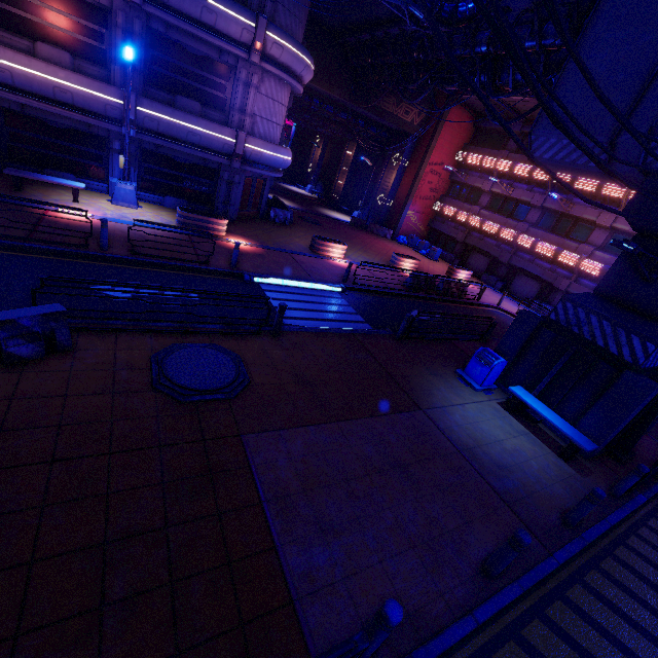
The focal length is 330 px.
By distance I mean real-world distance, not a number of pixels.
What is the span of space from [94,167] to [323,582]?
64.0 ft

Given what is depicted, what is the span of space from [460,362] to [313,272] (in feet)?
25.9

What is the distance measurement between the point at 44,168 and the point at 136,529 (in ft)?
58.8

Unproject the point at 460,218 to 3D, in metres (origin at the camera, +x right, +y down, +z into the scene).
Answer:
(12.26, -10.34, 30.78)

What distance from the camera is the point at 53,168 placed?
15.1m

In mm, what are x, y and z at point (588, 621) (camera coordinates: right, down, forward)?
(4349, 4900, 5512)

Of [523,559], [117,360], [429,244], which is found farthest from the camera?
[429,244]

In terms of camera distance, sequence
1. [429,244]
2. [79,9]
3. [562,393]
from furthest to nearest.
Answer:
[429,244] → [79,9] → [562,393]

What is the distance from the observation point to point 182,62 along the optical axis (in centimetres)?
1520

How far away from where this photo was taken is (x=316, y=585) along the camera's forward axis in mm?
4504

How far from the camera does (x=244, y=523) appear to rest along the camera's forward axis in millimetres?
4902

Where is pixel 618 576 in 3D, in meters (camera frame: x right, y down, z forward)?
(5.73, 4.89, 6.51)

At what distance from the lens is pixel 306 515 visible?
532cm

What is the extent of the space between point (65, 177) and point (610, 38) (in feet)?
71.0

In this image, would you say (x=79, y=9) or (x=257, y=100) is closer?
(x=79, y=9)

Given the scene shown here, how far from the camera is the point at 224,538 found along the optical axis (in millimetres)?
4648

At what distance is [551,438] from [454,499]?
5.24 meters

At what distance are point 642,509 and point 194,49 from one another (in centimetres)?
2352

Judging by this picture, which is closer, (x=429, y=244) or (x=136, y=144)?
(x=136, y=144)

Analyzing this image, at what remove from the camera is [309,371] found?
8.82 m

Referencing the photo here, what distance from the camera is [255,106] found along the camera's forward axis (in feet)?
56.2

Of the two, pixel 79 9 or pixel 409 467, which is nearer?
pixel 409 467

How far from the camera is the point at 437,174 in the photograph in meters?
31.5
